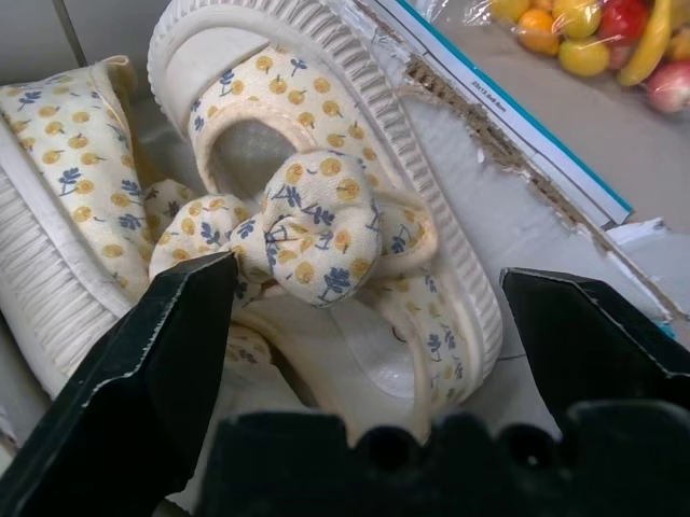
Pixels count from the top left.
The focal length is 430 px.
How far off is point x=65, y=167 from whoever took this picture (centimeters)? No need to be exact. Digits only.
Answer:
11
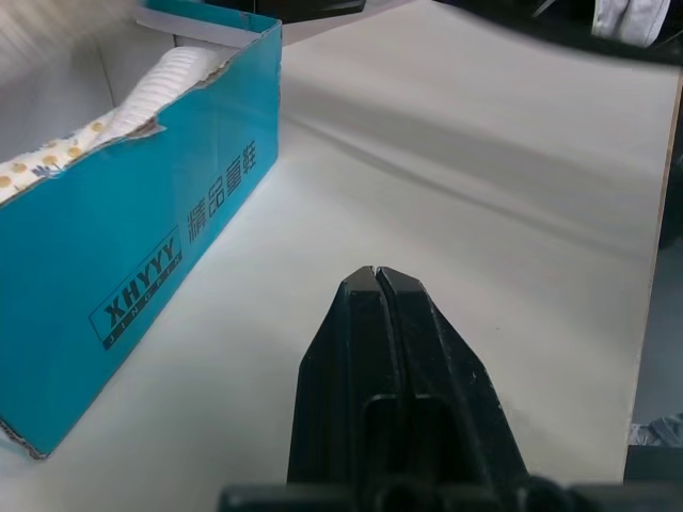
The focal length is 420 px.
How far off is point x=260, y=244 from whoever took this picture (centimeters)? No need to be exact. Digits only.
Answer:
23
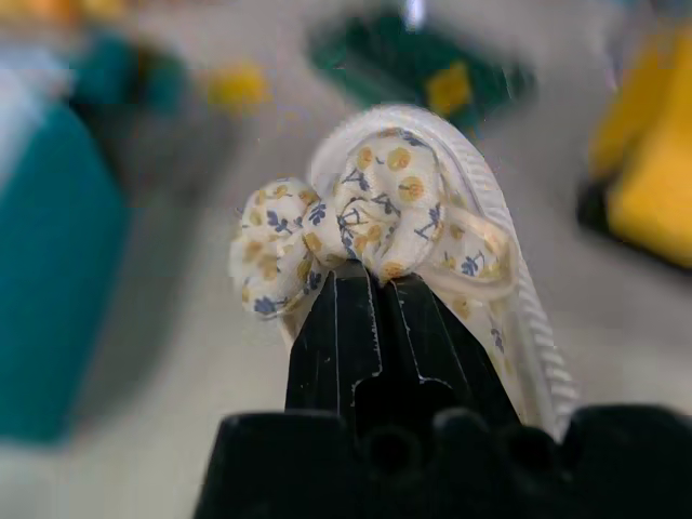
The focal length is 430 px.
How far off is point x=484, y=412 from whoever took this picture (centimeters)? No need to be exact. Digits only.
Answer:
6
